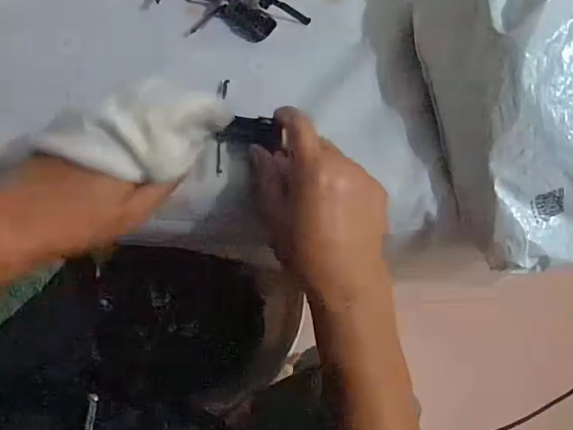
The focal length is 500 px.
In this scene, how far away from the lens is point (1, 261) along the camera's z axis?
0.217 meters

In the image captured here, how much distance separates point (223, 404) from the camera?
1.631 feet

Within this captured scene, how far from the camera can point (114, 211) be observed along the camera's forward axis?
0.243 meters

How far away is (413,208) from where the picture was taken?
39.2 cm

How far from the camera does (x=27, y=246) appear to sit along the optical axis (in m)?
0.222

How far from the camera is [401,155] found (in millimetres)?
392

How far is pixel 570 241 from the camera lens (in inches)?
14.96

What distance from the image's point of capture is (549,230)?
36.8 centimetres
